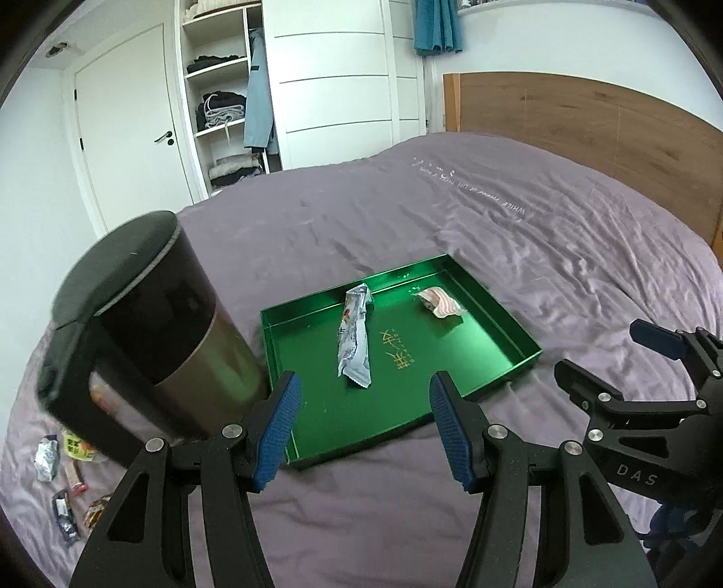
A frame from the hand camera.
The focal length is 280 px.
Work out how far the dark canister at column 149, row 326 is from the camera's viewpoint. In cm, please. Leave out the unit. 13.2
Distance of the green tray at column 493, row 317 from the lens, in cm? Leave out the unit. 34.9
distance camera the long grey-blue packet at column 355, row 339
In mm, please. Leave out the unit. 311
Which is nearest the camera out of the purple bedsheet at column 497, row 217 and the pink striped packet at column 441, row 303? pink striped packet
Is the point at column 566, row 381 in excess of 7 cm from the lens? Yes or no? yes
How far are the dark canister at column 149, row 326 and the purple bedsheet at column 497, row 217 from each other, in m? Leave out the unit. 0.638
